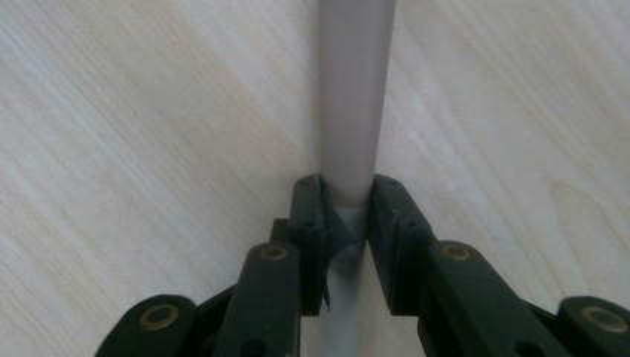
What's the range from the camera to the pale spatula handle at [352, 97], in mm?
81 mm
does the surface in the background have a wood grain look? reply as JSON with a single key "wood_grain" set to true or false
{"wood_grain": true}
Give me the depth of pixel [112, 101]. Use mm.
112 mm
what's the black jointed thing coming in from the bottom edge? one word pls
gripper
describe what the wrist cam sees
A black two-fingered gripper is closed around or right over a long, pale greyish strip or handle, above a light wood-grain surface.
